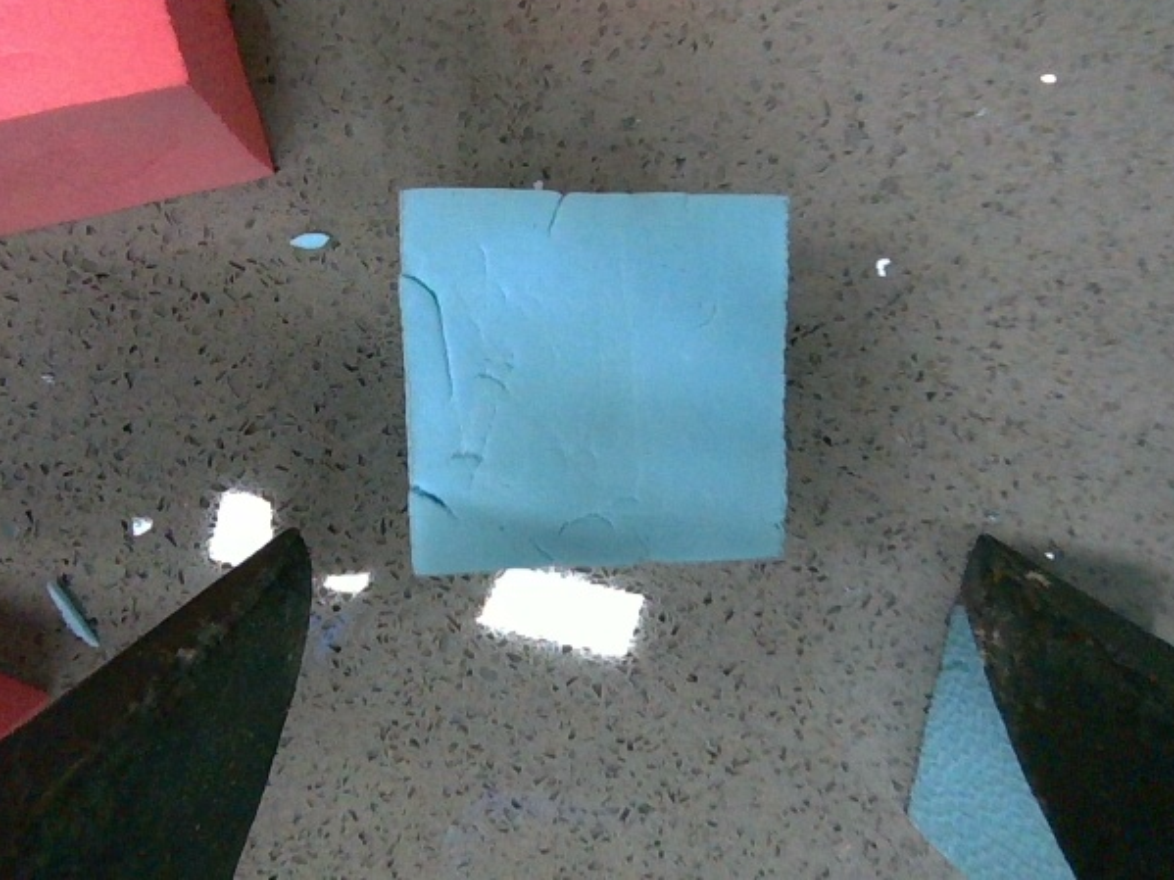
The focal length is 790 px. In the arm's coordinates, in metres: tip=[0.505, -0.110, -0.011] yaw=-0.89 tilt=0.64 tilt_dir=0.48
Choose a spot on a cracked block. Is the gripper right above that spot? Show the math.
Cracked block: at (596, 404)
Where the gripper would land: (601, 551)
Offset right in the picture ≈ -0.002 m
Offset up in the picture ≈ 0.022 m
Picture right, in the arm's axes = (cos(yaw), sin(yaw)) = (cos(-0.89), sin(-0.89)) = (0.629, -0.777)
Picture up, in the arm's axes = (-sin(yaw), cos(yaw)) = (0.777, 0.629)
Move = offset right * picture right + offset up * picture up = -0.002 * (0.629, -0.777) + 0.022 * (0.777, 0.629) = (0.016, 0.015) m
Target = tip + move = (0.505, -0.110) + (0.016, 0.015) = (0.521, -0.095) m
Distance to move = sqrt(0.016^2 + 0.015^2) = 0.022 m
Lined up (within 0.02 m)? 0.022 >= 0.02, so no
